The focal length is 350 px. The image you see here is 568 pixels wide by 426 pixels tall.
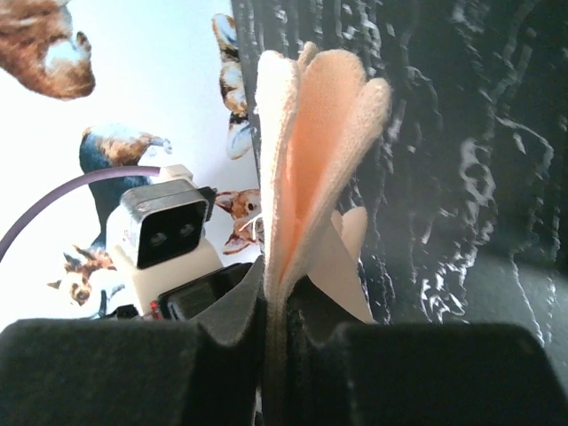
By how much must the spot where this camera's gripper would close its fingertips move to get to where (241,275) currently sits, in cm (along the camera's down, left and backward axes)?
(1.5, 2.2, -5.3)

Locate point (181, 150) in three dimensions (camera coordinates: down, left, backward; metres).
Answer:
(-0.139, 0.216, -0.728)

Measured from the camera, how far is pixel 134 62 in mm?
666

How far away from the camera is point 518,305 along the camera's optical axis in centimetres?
22.1

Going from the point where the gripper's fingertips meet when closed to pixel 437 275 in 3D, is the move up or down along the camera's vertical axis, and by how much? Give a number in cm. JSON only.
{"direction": "down", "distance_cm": 2.9}

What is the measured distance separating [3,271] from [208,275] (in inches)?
26.06

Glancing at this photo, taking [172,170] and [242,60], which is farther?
[242,60]

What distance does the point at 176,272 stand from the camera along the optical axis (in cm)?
20.8

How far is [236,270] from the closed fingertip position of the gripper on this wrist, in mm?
61

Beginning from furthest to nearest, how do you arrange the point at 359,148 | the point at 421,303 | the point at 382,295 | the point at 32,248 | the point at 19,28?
1. the point at 32,248
2. the point at 19,28
3. the point at 382,295
4. the point at 421,303
5. the point at 359,148

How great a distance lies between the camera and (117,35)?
2.123 ft

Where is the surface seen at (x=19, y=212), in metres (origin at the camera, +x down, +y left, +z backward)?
(-0.008, 0.493, -0.639)

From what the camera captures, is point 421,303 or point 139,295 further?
point 421,303

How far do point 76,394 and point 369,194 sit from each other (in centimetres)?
34.4

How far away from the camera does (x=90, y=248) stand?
696 mm

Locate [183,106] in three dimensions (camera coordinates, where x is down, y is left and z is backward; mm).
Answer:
(-228, 208, -713)

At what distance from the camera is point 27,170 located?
0.633m

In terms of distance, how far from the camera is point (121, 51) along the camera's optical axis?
2.145 ft

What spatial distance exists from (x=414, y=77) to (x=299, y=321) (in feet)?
0.807

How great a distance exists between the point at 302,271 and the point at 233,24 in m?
0.751

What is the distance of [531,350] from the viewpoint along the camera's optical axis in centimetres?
3.2

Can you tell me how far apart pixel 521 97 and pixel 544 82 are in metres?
0.013

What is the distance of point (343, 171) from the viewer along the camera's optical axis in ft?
0.347

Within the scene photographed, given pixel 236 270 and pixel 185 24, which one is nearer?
pixel 236 270

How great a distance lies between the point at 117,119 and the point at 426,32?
1.993 ft

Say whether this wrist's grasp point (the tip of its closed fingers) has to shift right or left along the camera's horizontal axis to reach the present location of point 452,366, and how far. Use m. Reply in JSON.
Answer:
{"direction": "right", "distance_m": 0.018}

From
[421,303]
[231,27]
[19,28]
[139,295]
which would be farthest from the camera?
[231,27]
